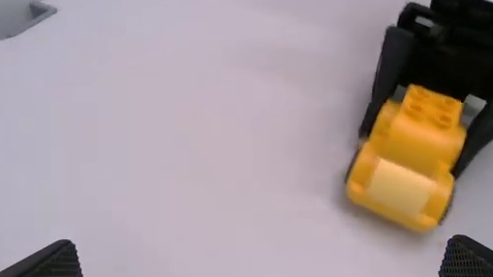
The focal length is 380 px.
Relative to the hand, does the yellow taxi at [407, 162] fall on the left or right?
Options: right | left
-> right
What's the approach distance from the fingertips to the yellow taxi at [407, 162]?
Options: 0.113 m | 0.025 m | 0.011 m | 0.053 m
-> 0.113 m
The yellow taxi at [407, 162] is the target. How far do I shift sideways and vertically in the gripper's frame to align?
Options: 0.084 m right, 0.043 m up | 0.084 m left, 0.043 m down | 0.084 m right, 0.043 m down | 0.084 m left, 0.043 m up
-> 0.084 m right, 0.043 m down
